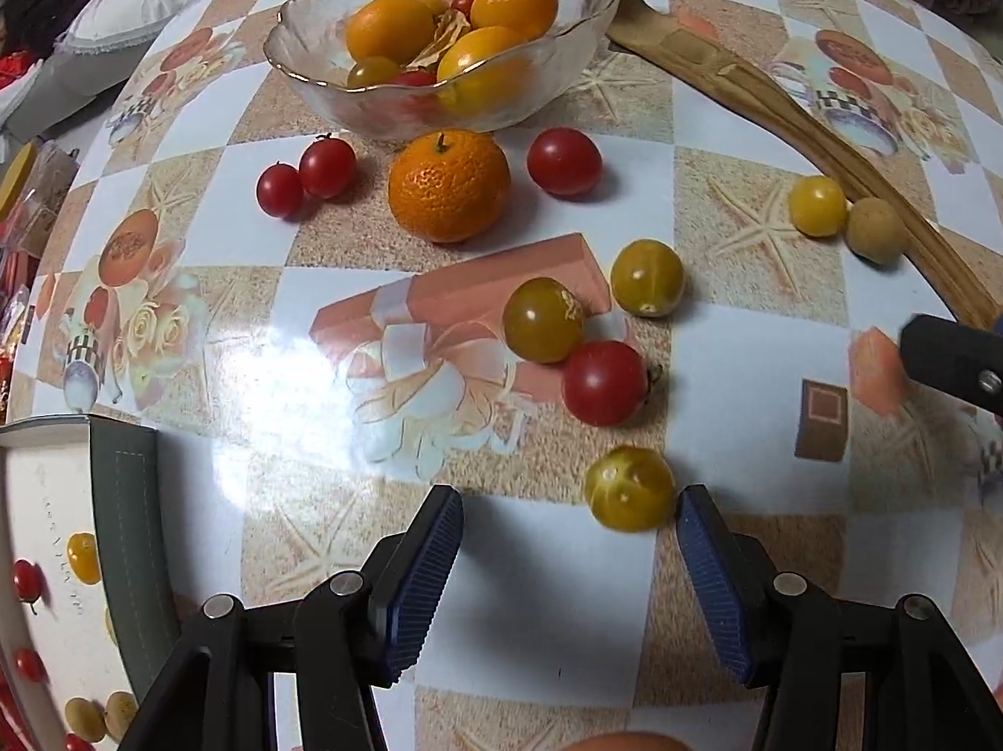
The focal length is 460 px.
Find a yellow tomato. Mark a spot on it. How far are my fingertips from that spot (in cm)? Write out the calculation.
Where the fingertips would meet: at (567, 494), depth ~ 13.1 cm
Yellow tomato: at (630, 489), depth ~ 10.8 cm
Forward = object depth - fingertip depth = 10.8 - 13.1 = -2.3 cm
Right of the fingertips ~ 1.5 cm
Down from the fingertips ~ -0.7 cm
Straight-line distance = sqrt(forward**2 + right**2 + down**2) = sqrt((-2.3)**2 + 1.5**2 + (-0.7)**2) = 2.8 cm
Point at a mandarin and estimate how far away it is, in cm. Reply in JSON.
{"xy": [450, 185], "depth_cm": 11.5}
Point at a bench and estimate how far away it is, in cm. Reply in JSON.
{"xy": [215, 114], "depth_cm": 15.4}
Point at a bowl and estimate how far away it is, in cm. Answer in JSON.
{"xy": [446, 21], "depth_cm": 13.2}
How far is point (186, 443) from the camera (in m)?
0.123
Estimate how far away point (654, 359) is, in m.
0.134
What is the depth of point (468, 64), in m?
0.118
